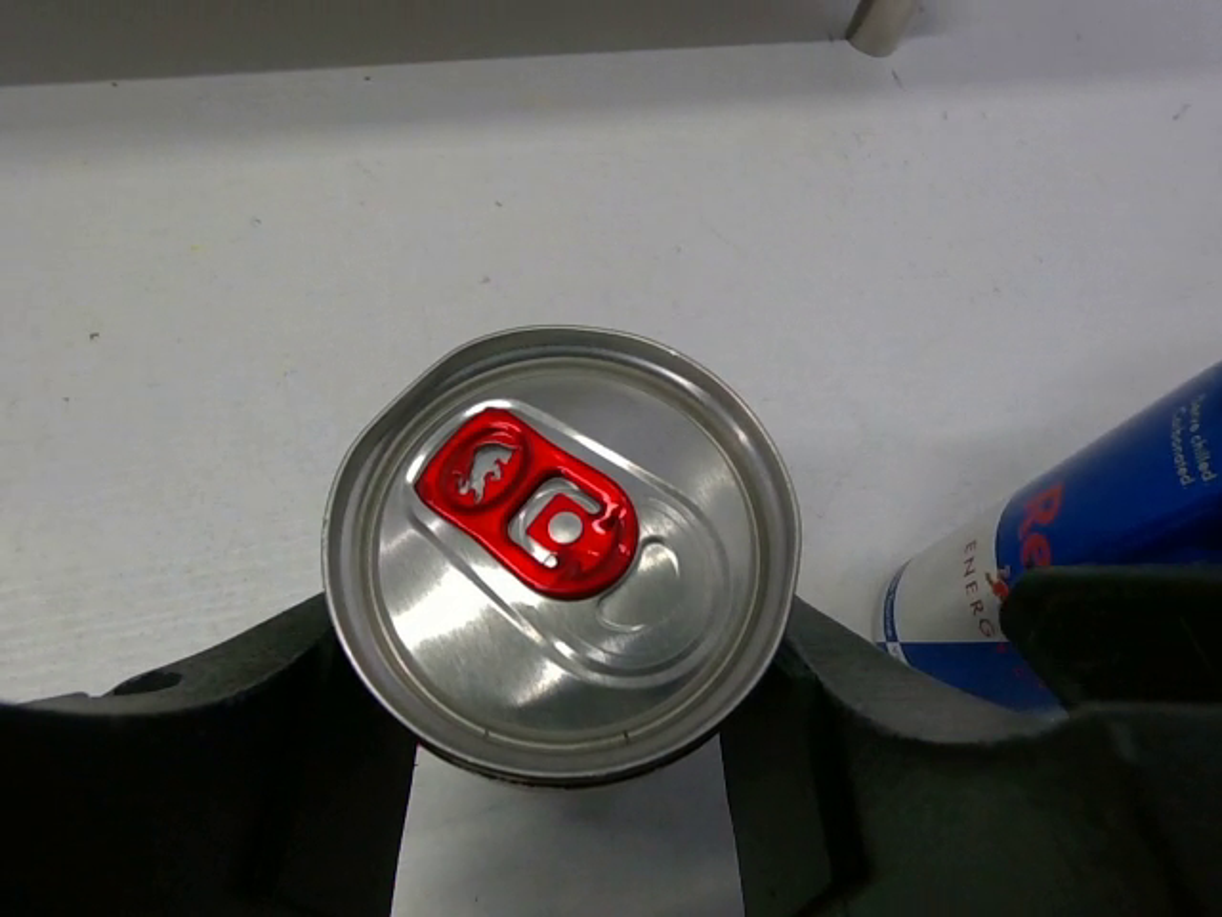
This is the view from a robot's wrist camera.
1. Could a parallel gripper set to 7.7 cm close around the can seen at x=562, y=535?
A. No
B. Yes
B.
